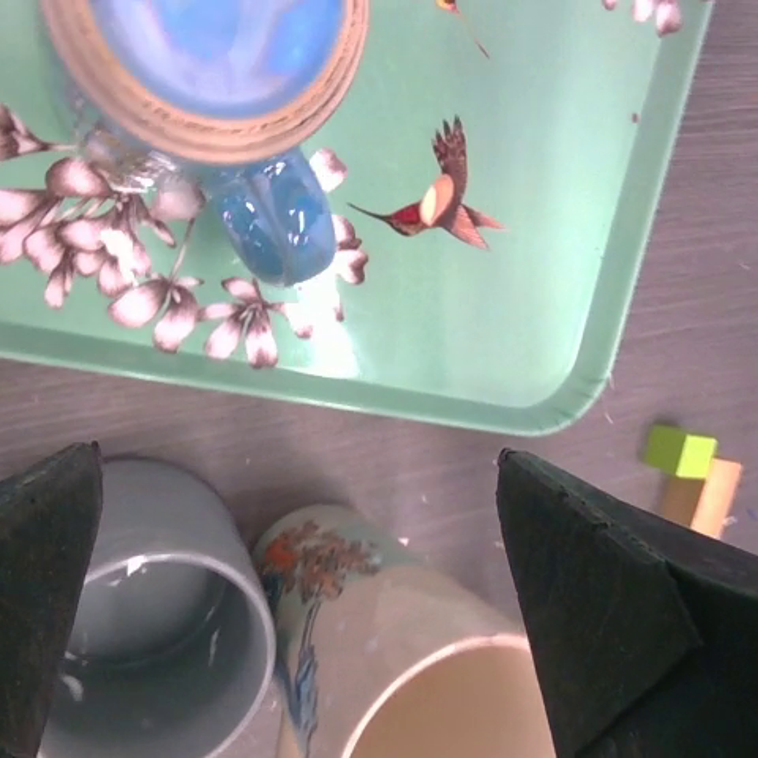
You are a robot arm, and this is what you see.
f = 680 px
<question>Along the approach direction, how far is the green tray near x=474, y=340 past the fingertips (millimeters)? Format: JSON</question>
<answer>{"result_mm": 155}</answer>
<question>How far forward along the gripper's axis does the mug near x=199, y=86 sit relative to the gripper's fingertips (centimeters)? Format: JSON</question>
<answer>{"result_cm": 7.7}</answer>
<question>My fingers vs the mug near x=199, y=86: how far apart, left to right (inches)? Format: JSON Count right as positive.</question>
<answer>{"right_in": -0.9}</answer>
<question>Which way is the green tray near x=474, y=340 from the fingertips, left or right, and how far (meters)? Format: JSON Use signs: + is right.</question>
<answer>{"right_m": 0.086}</answer>
